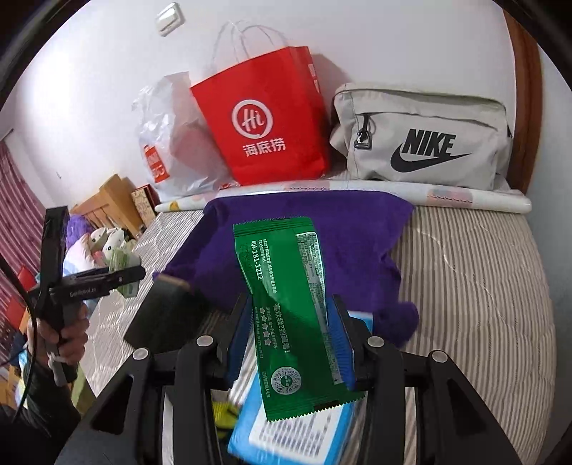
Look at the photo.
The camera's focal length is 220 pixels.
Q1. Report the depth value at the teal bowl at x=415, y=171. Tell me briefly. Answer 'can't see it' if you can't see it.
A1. can't see it

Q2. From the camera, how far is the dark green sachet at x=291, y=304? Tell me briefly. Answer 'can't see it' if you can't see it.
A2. Estimated at 11.7 cm.

